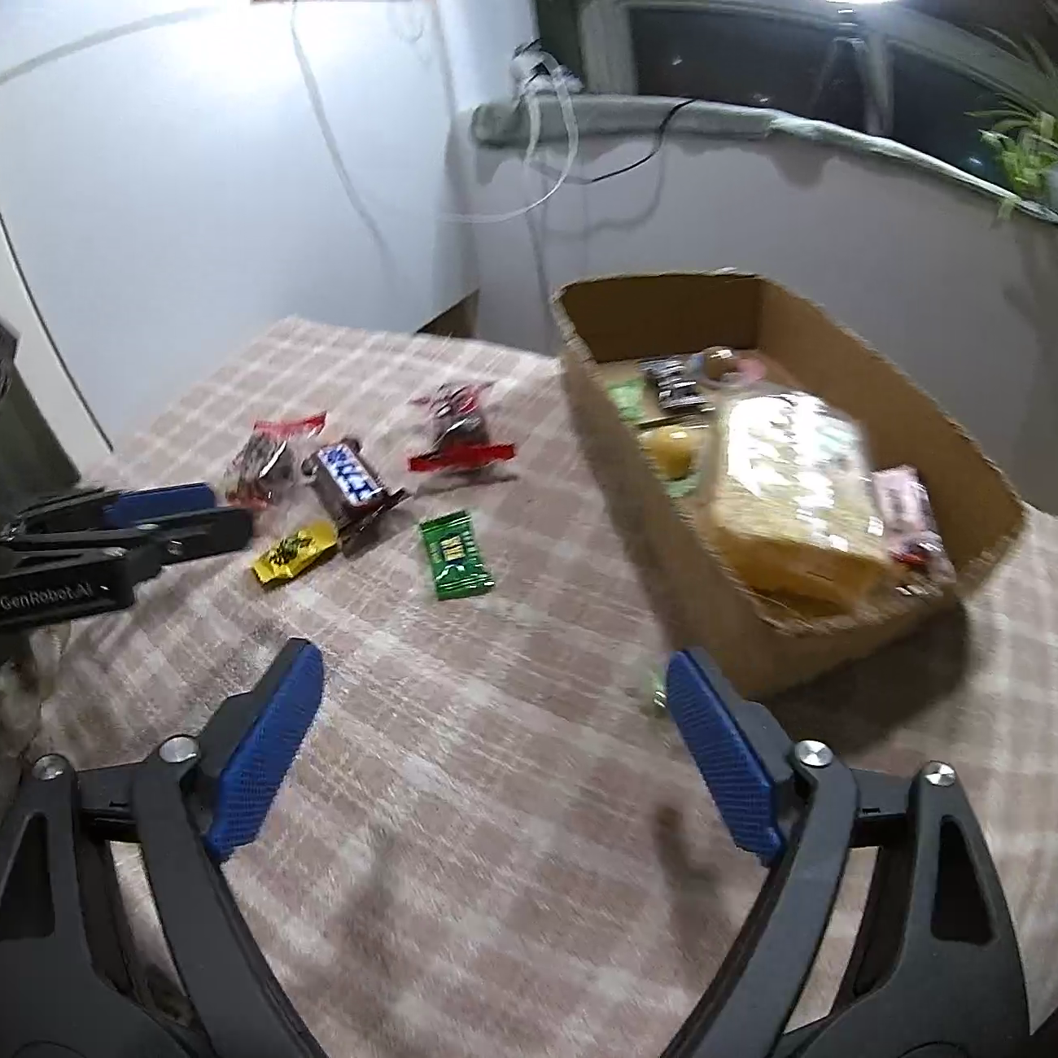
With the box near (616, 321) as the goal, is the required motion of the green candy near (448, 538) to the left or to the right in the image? right
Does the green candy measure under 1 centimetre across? No
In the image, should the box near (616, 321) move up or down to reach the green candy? down
